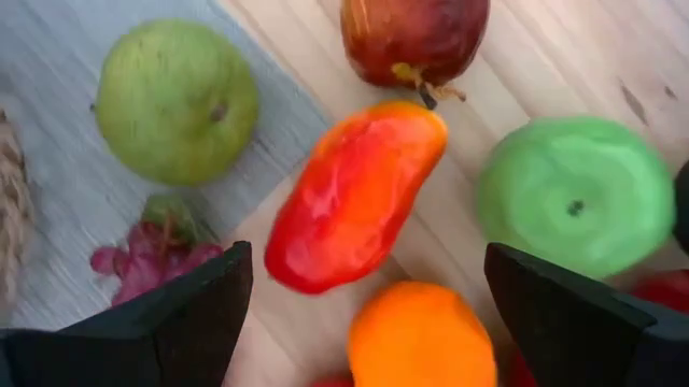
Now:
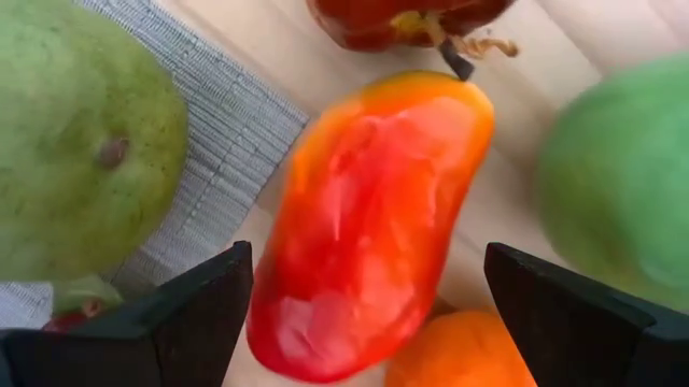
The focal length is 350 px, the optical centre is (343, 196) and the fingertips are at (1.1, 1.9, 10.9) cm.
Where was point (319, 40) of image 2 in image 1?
[348, 75]
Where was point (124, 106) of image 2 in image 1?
[231, 90]
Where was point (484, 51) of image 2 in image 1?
[445, 94]
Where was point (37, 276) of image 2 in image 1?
[159, 175]
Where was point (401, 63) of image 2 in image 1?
[396, 95]
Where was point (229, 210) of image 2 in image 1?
[269, 178]
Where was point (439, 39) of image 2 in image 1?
[418, 82]
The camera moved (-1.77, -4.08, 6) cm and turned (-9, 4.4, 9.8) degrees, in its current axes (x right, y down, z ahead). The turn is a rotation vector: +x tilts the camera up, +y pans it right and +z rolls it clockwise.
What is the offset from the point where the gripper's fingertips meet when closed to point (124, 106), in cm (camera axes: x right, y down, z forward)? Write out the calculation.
In image 1: (231, 90)
Lens distortion: small
Without the rotation = (231, 90) rotated by (9, -4.4, -9.8) degrees = (170, 48)
Disparity in y = 48 - 106 = -58 px
Pixels from centre = 48 - 196 = -148 px
Depth = (focal length * move down - pixels from centre * move ahead) / disparity = (350 * (-4.08) - (-148) * 6) / (-58) = (-1428 - (-888)) / (-58) = -540 / (-58) = 9.3 cm
Right of the camera = (x - centre x) * depth / focal length = (124 - 343) * 9.3 / 350 = -5.8 cm
Down from the camera = (y - centre y) * depth / focal length = (106 - 196) * 9.3 / 350 = -2.4 cm
From the fingertips = (right, down, depth) - fingertips = (-5.8, -2.4, 9.3) - (1.1, 1.9, 10.9) = (-6.9, -4.3, -1.6) cm
Between the fingers? no
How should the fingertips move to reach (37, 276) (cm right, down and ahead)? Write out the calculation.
In image 1: (159, 175)
Lens distortion: small
Without the rotation = (159, 175) rotated by (9, -4.4, -9.8) degrees = (114, 153)
Disparity in y = 153 - 276 = -123 px
Pixels from centre = 153 - 196 = -43 px
Depth = (focal length * move down - pixels from centre * move ahead) / disparity = (350 * (-4.08) - (-43) * 6) / (-123) = (-1428 - (-258)) / (-123) = -1170 / (-123) = 9.5 cm
Right of the camera = (x - centre x) * depth / focal length = (37 - 343) * 9.5 / 350 = -8.3 cm
Down from the camera = (y - centre y) * depth / focal length = (276 - 196) * 9.5 / 350 = 2.2 cm
From the fingertips = (right, down, depth) - fingertips = (-8.3, 2.2, 9.5) - (1.1, 1.9, 10.9) = (-9.4, 0.3, -1.4) cm
Between the fingers? no
